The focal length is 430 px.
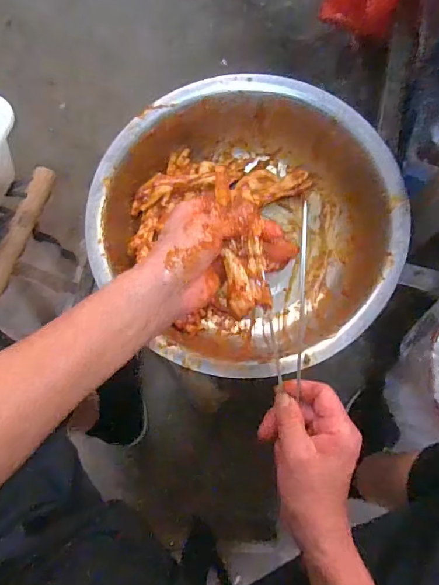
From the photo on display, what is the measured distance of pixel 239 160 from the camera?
1.941ft

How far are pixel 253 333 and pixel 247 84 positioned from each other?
11.88 inches

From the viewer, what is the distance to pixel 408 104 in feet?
2.48

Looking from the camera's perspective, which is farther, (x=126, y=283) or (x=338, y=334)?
(x=338, y=334)

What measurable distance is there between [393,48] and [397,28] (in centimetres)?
2.9

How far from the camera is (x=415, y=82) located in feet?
2.42

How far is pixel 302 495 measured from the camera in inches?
12.83

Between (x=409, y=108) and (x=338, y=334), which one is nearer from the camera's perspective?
(x=338, y=334)

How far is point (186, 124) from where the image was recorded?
541mm

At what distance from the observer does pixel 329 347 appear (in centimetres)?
44.8

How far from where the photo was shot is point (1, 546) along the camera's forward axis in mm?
310

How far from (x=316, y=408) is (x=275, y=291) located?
0.748 feet

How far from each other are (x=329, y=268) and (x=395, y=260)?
0.353ft

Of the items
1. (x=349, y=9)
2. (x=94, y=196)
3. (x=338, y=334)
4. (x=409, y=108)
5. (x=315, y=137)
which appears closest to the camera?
(x=338, y=334)

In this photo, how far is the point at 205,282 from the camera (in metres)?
0.36

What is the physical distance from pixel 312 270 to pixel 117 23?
76.1 centimetres

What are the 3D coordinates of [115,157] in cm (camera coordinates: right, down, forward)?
(-12.2, -15.8, 50.2)

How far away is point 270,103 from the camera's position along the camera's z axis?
1.745 feet

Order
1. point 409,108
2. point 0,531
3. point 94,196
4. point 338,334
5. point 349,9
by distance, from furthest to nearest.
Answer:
point 349,9 → point 409,108 → point 94,196 → point 338,334 → point 0,531

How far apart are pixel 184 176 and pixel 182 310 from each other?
26.4cm

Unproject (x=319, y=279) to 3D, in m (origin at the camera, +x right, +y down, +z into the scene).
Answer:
(0.130, -0.017, 0.558)

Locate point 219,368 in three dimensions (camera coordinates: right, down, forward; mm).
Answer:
(0, 79, 448)
